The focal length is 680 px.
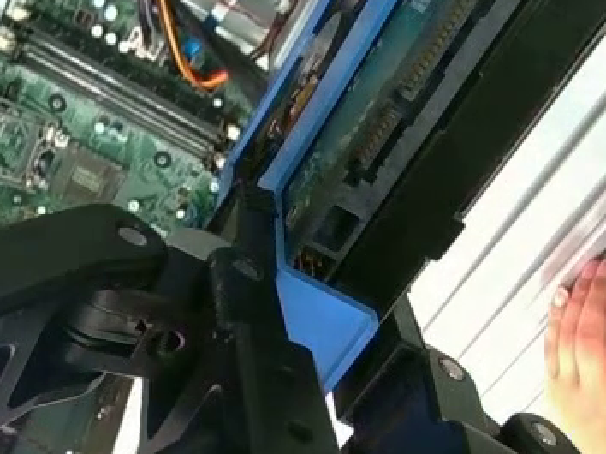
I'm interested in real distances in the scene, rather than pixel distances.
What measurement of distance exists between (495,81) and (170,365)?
0.235 feet

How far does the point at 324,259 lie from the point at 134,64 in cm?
32.7

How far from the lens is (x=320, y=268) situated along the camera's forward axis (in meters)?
0.131

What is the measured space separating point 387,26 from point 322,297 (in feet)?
0.178

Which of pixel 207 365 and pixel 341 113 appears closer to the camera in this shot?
pixel 207 365

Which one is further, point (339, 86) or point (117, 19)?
point (117, 19)

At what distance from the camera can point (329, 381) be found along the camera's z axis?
0.127 metres

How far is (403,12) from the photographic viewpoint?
131 millimetres

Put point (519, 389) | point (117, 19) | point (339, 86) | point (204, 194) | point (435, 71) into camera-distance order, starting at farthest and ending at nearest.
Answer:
point (519, 389), point (204, 194), point (117, 19), point (339, 86), point (435, 71)

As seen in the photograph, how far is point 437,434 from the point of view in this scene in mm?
105

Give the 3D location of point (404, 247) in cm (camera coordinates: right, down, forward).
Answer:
(1.9, 0.4, 12.9)

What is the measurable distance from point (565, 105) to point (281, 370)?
430 millimetres

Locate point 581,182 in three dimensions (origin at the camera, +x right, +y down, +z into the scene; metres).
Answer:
(0.194, -0.030, 0.490)

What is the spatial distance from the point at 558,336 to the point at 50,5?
416 mm

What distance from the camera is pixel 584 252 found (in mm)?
512

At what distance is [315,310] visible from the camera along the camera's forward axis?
0.122 m

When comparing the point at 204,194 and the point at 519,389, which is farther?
the point at 519,389

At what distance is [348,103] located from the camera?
5.44 inches

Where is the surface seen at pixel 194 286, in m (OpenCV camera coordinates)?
(-0.019, 0.010, 0.115)

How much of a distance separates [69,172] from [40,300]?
388 mm

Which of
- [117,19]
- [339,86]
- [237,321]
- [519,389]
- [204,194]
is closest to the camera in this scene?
[237,321]

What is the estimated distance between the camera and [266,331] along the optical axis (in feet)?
0.315

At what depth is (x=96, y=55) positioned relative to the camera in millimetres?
418
